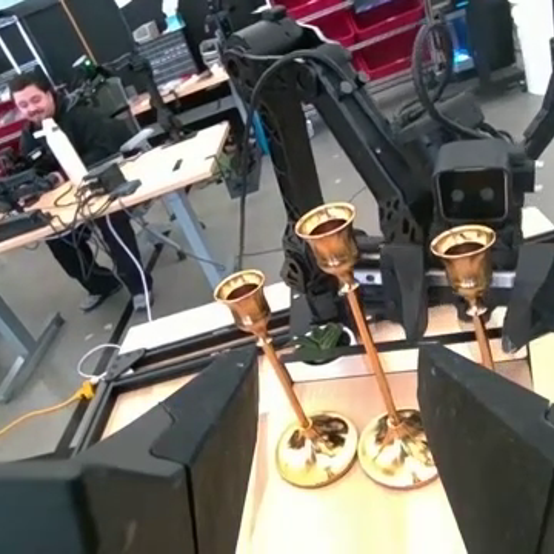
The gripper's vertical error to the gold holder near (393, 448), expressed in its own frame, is 18.1cm down.
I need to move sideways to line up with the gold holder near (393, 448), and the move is 5.9cm to the right.
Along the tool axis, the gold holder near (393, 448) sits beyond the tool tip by 20.1cm.
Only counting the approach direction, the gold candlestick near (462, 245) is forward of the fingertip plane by 20.8cm.
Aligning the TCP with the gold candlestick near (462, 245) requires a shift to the right.
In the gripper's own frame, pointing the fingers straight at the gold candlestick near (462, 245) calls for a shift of 9.4cm to the right and 3.1cm down.
